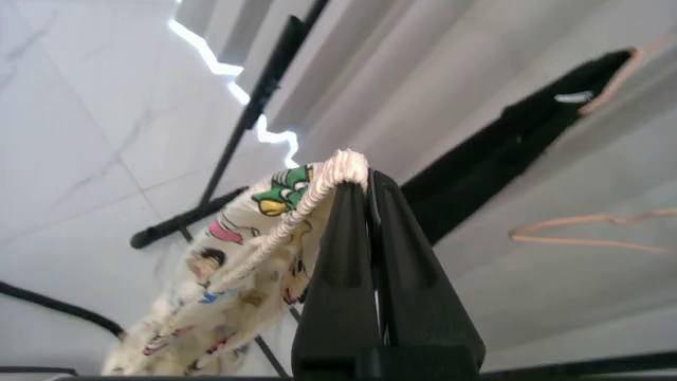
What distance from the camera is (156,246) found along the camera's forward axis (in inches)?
38.53

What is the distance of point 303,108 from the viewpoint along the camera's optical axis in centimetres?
129.3

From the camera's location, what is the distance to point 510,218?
0.94 meters

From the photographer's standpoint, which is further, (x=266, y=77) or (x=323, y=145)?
(x=323, y=145)

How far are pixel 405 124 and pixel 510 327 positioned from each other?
715 mm

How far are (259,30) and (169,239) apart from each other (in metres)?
0.80

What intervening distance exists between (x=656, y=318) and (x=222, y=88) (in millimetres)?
1540

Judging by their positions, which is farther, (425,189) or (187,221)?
(187,221)

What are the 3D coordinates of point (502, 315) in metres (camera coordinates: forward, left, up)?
(1.056, -0.516, -0.390)

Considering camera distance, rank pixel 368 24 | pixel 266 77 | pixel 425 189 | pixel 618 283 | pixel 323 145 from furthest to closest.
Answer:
pixel 323 145 → pixel 368 24 → pixel 618 283 → pixel 266 77 → pixel 425 189

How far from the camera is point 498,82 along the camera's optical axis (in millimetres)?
841

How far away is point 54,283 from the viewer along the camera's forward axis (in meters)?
0.82

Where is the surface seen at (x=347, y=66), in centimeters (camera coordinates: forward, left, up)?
(110.8, -3.4, 40.3)

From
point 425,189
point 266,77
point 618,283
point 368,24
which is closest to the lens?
point 425,189

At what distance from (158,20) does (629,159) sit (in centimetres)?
162.6

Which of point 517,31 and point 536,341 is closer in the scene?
point 517,31

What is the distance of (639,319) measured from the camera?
0.84 metres

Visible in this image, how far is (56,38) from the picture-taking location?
3.650ft

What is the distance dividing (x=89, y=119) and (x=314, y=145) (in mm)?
729

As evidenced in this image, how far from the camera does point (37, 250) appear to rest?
2.726ft

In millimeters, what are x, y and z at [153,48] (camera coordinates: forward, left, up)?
(1297, 701, 545)

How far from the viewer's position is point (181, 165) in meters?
1.14

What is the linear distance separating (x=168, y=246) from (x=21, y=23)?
865 mm
